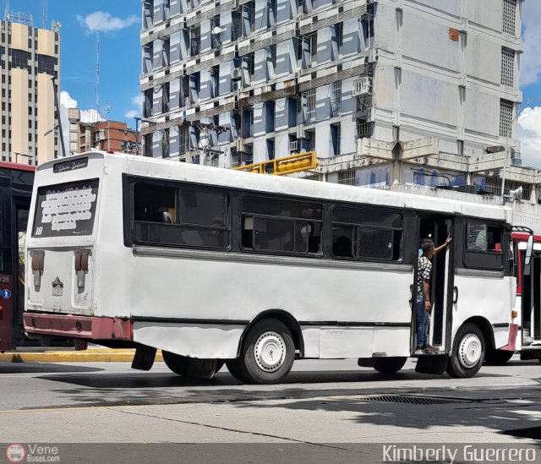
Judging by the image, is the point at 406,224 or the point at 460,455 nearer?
the point at 460,455

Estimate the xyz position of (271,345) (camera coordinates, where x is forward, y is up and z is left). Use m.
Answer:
(13.83, -1.63, -0.02)

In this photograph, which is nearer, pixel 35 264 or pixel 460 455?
pixel 460 455

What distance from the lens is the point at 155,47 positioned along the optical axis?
73438mm

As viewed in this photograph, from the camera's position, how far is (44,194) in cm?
1384

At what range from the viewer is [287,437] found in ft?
27.2

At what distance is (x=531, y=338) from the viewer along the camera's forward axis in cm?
2106

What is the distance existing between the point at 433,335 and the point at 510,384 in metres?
1.50

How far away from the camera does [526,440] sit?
328 inches

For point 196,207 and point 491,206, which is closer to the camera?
point 196,207

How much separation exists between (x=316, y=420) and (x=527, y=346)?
12.5 metres

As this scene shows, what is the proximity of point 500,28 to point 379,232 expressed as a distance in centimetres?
5185

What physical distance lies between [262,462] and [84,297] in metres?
5.90

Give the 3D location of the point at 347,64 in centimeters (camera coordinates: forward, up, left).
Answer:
(5619, 978, -452)

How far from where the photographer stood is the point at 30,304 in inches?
536

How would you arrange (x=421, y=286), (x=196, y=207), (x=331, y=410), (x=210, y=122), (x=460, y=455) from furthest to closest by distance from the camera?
(x=210, y=122), (x=421, y=286), (x=196, y=207), (x=331, y=410), (x=460, y=455)

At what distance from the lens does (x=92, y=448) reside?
7.48m

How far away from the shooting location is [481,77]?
6194 cm

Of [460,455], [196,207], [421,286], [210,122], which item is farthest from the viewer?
[210,122]

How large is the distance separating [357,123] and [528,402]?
44.5 meters

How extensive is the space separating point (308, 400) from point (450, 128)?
50071 millimetres

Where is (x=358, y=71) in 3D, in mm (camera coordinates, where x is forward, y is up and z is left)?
(55625, 9294, -5112)

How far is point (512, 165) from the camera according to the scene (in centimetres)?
6141
